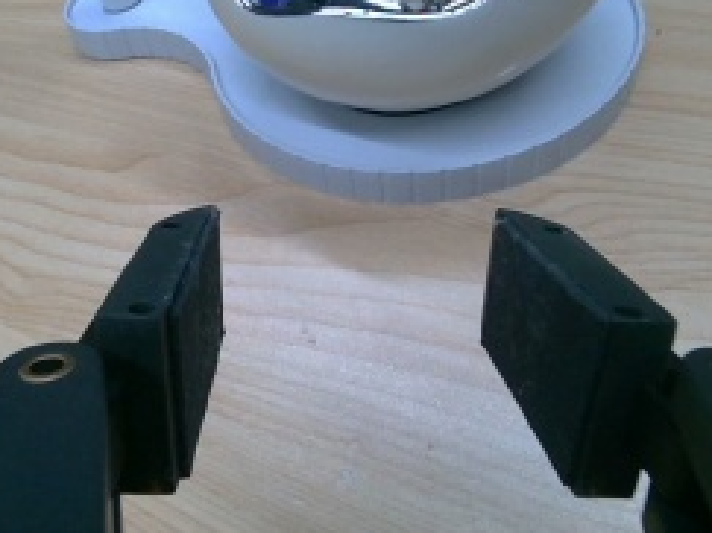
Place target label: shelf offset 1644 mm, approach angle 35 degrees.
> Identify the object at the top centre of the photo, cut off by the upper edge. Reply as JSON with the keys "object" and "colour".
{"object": "rounded glossy item, possibly a bowl", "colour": "cream white with a shiny silver area"}
> Report the depth value at the white bowl at x=417, y=30. Use m.
0.165
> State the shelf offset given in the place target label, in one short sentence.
The shelf offset is 1644 mm.
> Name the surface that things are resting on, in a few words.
A light wood-grain surface
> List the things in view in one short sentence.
A glossy cream and silver rounded object, a pale grey-blue base with a ridged edge, two black gripper jaws and a wooden surface are in view.
